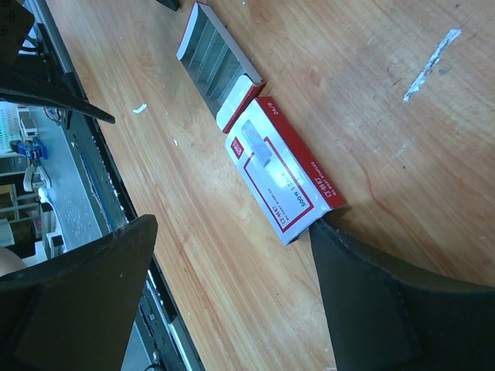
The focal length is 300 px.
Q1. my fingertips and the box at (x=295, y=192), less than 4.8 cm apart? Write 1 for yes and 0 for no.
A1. 1

